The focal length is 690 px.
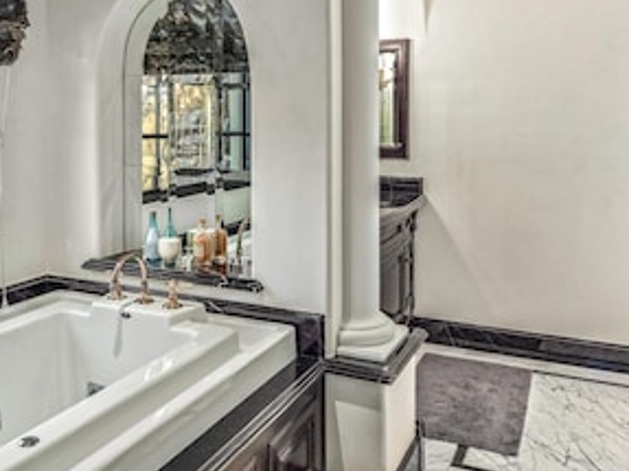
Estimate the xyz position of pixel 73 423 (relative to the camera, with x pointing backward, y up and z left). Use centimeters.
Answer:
(-169, -46, 59)

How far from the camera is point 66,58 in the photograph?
292cm

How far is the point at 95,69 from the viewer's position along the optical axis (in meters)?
2.87

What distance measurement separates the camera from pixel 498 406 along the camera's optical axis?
3.71 meters

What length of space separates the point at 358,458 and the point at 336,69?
1404 mm

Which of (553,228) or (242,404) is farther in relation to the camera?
(553,228)

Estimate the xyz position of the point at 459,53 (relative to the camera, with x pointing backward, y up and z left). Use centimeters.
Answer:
(-429, 112, -88)

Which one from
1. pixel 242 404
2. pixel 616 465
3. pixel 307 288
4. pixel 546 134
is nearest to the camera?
pixel 242 404

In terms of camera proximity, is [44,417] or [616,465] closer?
[44,417]

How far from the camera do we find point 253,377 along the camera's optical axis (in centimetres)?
229

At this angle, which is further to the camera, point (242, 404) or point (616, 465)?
point (616, 465)

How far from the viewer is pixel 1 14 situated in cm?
262

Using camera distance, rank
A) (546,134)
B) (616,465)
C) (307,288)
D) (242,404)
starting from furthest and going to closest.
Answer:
(546,134)
(616,465)
(307,288)
(242,404)

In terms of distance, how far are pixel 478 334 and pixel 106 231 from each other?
8.20 ft

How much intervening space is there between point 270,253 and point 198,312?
1.17ft

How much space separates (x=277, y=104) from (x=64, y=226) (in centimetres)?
120

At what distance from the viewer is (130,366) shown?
2.61 metres

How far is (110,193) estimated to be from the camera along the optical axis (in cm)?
304

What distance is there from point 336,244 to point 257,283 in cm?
35

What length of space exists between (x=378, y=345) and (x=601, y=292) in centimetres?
209

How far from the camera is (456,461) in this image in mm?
3129

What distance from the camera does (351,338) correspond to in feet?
8.57

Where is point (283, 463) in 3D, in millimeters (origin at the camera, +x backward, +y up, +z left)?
(-2265, -719, 106)
